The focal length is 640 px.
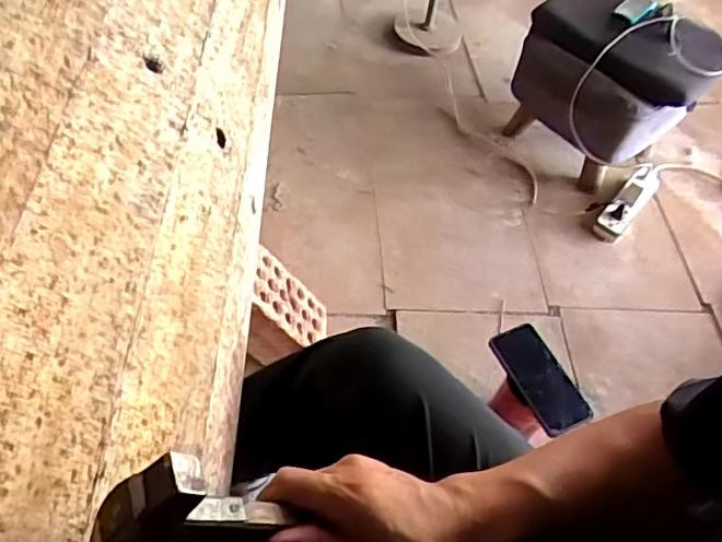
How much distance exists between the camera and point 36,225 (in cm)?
36.9

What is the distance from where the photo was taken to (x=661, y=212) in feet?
4.330

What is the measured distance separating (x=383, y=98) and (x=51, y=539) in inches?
50.08

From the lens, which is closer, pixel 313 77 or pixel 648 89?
pixel 648 89

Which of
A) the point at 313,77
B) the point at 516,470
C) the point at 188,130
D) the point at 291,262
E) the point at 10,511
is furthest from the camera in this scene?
the point at 313,77

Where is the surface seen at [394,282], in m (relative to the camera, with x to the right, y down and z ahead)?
(0.060, 0.021, 1.155)

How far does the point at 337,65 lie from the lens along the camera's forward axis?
4.961 ft

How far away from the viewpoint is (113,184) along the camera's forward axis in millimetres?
427

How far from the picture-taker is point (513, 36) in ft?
5.153

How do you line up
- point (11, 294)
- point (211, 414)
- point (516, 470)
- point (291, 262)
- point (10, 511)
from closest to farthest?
point (10, 511), point (11, 294), point (516, 470), point (211, 414), point (291, 262)

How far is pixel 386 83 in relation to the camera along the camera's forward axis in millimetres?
1480

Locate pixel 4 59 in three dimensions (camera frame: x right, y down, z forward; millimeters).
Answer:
(-226, -134, 406)

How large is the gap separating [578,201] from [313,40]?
2.482ft

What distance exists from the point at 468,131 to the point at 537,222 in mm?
289

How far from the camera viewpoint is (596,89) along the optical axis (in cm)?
118.5

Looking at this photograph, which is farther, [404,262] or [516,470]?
[404,262]

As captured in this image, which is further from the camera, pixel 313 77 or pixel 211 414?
pixel 313 77

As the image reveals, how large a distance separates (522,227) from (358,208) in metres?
0.327

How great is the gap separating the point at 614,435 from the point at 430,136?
3.461ft

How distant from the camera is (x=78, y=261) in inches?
15.01

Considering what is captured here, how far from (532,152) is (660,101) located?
0.288m

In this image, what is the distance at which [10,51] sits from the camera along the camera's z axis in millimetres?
411

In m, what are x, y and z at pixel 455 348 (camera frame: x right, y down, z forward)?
(0.163, 0.133, 1.101)
